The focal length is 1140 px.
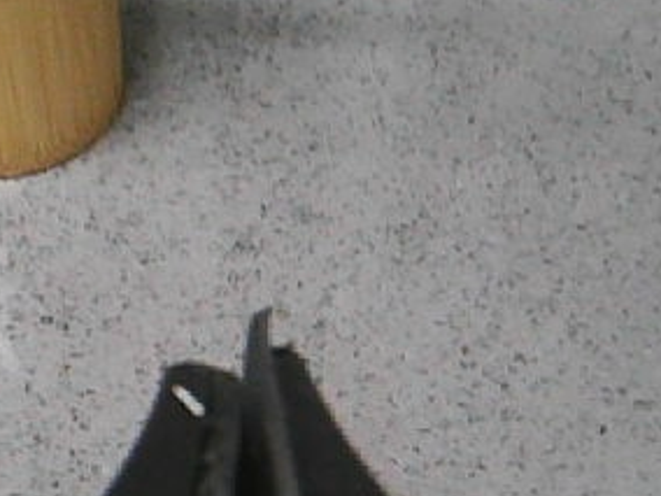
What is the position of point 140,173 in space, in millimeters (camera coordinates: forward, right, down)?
(370, -62, -24)

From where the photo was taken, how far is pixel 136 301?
341mm

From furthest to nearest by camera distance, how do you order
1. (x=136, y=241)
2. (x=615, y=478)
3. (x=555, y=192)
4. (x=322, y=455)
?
(x=555, y=192), (x=136, y=241), (x=615, y=478), (x=322, y=455)

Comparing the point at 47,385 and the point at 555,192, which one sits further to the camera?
the point at 555,192

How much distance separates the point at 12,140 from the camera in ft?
1.156

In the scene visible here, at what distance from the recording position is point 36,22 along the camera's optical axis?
1.050 feet

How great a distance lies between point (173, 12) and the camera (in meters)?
0.418

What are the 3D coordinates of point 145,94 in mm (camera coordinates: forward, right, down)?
(392, -64, -53)

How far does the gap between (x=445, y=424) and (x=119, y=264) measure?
107 mm

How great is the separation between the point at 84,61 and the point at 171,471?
0.273 m

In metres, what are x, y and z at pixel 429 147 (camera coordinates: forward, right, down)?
(0.385, 0.033, -0.033)

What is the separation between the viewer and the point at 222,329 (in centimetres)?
33.8

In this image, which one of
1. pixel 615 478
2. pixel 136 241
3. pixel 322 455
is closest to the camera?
pixel 322 455

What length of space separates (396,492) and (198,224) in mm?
103

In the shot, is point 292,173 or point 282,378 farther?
point 292,173

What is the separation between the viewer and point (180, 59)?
0.403m

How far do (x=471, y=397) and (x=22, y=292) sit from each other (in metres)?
0.134

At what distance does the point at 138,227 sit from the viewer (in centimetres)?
35.7

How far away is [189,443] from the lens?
9.5 centimetres

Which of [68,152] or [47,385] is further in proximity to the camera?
[68,152]

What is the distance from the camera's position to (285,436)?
0.097 metres

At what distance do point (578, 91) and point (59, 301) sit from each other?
0.631 ft

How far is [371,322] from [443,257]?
3.3 centimetres
